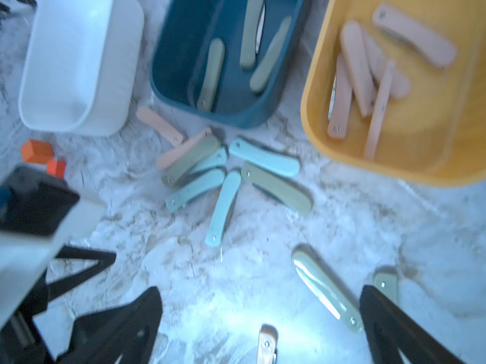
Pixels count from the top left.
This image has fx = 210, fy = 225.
Q1. fingers to the yellow tub near x=480, y=109 how far
A1. 247 mm

Q2. How much does the wrist need to advance for the fingertips to be even with the teal tub near x=227, y=88?
A2. 249 mm

Q3. Which direction and how far sideways to align the fingertips with the teal tub near x=227, y=88?
A3. Left by 51 mm

